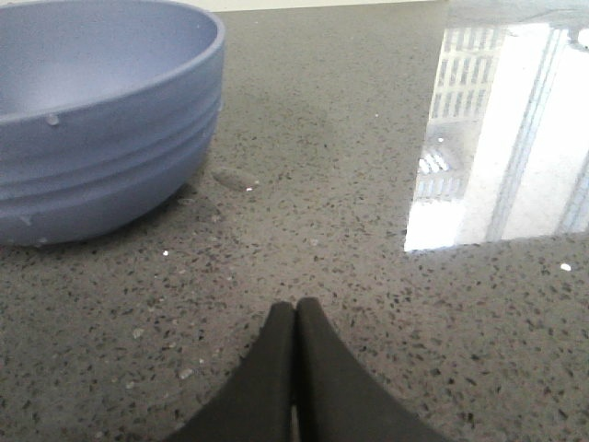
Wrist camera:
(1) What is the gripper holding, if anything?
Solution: Nothing
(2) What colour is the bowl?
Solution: Periwinkle blue
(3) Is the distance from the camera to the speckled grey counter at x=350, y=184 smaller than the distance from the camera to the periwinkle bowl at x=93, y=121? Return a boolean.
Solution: False
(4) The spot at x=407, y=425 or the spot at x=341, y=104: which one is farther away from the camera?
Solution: It's the spot at x=341, y=104.
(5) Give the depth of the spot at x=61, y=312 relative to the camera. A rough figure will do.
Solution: That's 163 millimeters.
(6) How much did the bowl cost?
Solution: Can't tell from the photo
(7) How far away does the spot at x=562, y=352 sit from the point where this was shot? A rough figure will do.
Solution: 148 millimeters or so.
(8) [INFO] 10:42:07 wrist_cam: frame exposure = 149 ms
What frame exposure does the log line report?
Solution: The log reports a frame exposure of 149 ms.
